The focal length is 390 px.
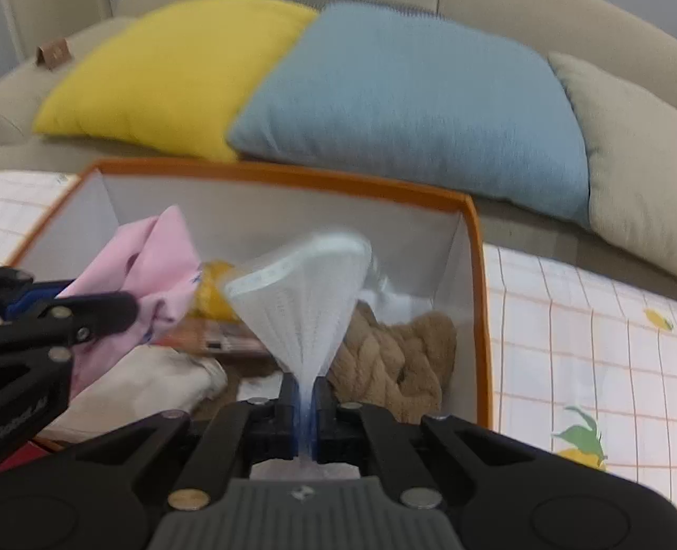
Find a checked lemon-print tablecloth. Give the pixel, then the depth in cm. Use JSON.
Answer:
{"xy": [602, 359], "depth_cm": 30.5}

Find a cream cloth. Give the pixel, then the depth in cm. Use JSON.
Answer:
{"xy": [143, 390], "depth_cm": 19.5}

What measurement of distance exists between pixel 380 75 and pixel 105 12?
2.851m

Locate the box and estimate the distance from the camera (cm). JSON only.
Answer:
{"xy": [476, 274], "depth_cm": 22.0}

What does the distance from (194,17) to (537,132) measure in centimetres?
56.4

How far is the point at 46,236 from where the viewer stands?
0.230 m

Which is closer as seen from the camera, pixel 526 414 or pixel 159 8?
pixel 526 414

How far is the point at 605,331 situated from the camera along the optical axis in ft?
1.063

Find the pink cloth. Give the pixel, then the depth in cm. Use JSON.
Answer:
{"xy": [154, 264], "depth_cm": 16.7}

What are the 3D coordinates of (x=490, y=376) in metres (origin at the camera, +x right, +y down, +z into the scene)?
(0.071, 0.046, 0.169)

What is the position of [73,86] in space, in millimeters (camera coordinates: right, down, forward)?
(-416, -312, 478)

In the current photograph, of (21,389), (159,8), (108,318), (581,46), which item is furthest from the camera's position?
(159,8)

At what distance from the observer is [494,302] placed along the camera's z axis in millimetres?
342

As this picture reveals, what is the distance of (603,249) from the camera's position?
40.0 centimetres

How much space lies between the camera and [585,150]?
404mm

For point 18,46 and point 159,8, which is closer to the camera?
point 159,8

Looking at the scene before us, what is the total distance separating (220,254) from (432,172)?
0.230 metres

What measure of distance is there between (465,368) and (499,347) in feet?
0.430

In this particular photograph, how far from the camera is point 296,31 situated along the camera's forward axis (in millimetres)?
538

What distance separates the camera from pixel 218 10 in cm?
55.2

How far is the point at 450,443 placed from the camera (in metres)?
0.073
